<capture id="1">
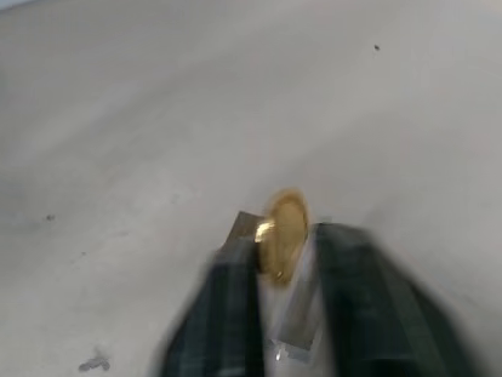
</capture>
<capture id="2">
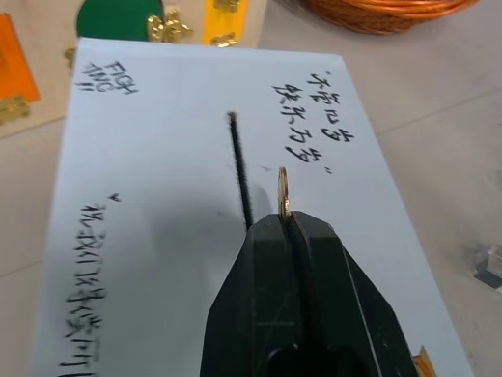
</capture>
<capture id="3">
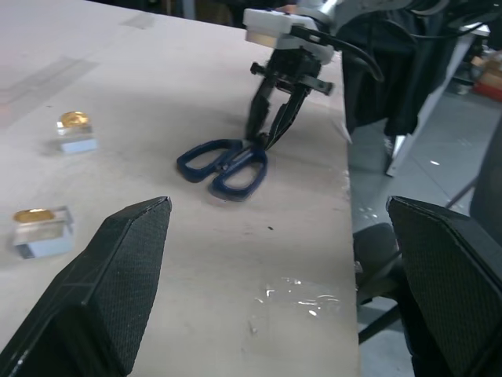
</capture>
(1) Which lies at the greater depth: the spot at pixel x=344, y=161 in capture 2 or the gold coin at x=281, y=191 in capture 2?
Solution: Comparing the gold coin at x=281, y=191 in capture 2 and the spot at pixel x=344, y=161 in capture 2, the more distant object is the spot at pixel x=344, y=161 in capture 2.
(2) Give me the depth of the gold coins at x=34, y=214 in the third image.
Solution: From the lens, the gold coins at x=34, y=214 in the third image is about 8.0 inches away.
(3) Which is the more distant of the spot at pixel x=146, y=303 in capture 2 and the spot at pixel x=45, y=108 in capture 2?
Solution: Comparing the spot at pixel x=146, y=303 in capture 2 with the spot at pixel x=45, y=108 in capture 2, the object at greater depth is the spot at pixel x=45, y=108 in capture 2.
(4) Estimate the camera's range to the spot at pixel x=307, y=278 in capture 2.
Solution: The z-distance from the camera to the spot at pixel x=307, y=278 in capture 2 is 2.7 inches.
